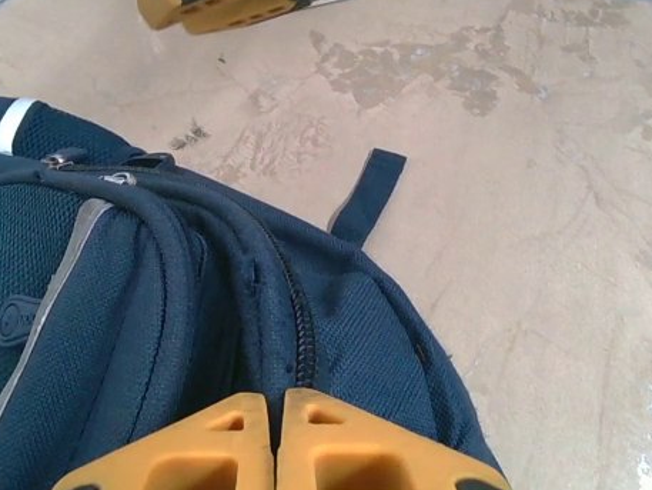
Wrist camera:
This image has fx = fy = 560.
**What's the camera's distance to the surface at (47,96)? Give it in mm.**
427 millimetres

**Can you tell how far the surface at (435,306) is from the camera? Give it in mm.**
324 millimetres

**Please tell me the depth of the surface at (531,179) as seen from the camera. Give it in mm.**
387 millimetres

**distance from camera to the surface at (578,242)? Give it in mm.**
357 millimetres

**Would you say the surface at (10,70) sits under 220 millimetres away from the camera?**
no

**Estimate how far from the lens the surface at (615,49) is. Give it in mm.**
485 millimetres

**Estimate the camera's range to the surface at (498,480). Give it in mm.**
67 millimetres

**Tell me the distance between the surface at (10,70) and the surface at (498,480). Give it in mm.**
510 millimetres

